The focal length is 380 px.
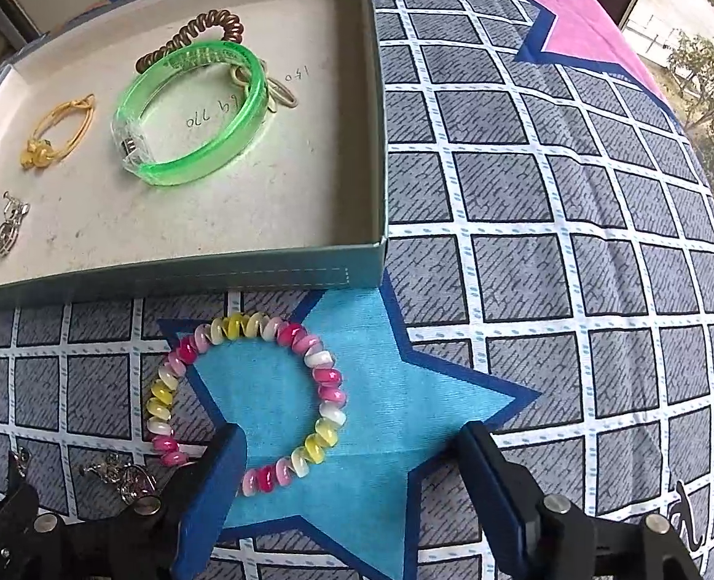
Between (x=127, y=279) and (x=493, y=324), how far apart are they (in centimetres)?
12.4

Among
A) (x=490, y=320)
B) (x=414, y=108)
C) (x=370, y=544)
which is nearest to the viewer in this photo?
(x=370, y=544)

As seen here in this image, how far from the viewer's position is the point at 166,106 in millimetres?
151

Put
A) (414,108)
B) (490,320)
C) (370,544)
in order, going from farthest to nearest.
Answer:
(414,108) > (490,320) > (370,544)

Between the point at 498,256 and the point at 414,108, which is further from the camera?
the point at 414,108

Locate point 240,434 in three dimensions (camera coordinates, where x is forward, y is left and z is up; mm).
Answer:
(98, 33, -40)

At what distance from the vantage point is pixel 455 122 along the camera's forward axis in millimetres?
147

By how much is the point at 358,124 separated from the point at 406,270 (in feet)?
0.208

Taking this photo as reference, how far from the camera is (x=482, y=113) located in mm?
148

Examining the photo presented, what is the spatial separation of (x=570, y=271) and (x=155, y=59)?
204mm

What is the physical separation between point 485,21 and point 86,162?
0.752ft

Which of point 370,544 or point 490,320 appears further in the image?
point 490,320

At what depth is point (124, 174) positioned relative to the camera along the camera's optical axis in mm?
141

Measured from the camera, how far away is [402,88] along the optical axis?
153 millimetres

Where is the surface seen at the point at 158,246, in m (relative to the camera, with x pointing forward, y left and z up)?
(0.130, 0.075, 0.018)

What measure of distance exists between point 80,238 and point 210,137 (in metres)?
0.072

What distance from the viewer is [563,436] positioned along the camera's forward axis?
0.110 m

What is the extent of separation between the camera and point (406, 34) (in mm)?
167

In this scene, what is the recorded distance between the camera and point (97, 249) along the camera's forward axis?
13.1 cm

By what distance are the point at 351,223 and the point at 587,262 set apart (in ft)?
0.300

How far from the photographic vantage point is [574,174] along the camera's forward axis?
0.138m

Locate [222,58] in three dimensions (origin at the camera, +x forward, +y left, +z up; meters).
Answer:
(0.138, 0.058, 0.105)

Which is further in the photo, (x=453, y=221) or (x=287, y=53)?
(x=287, y=53)
